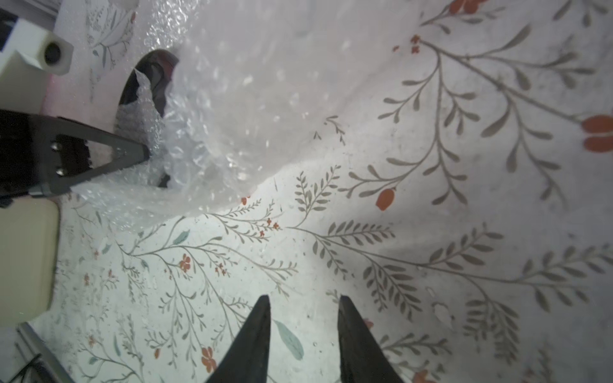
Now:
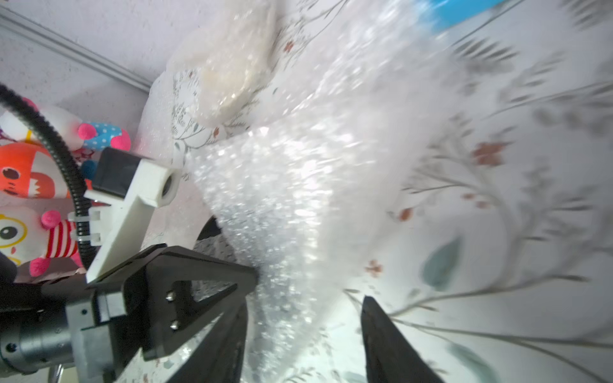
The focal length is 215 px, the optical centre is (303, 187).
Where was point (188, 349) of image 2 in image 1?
[123, 219]
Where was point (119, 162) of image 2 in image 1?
moved
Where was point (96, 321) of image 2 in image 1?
out of view
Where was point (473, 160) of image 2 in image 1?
out of view
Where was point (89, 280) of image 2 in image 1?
out of view
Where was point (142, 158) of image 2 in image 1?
moved
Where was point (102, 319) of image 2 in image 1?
out of view
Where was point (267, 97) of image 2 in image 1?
out of view
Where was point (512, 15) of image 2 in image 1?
out of view
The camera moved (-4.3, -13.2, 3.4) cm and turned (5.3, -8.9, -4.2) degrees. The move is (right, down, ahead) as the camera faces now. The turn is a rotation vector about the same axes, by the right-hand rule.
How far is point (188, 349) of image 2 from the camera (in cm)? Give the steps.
In image 1: (123, 219)
Lens distortion: small, but non-square pixels can throw off triangulation
Depth by eye ≈ 25.2 cm
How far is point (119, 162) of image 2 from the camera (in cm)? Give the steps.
In image 1: it moved, so can't triangulate
Depth by eye ≈ 15.4 cm
